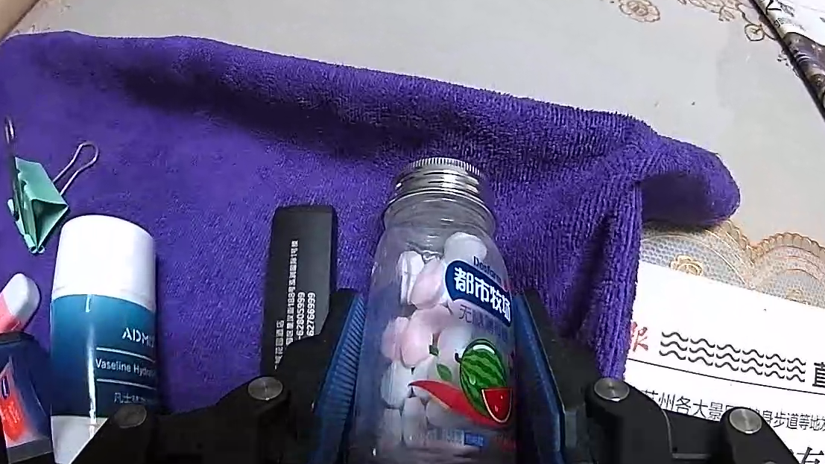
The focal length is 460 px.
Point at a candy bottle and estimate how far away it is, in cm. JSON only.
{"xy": [435, 365], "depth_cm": 8.7}
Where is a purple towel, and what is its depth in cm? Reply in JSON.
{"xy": [207, 136], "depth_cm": 16.6}
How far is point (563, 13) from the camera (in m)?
0.215
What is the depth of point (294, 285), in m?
0.126
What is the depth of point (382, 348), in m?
0.094
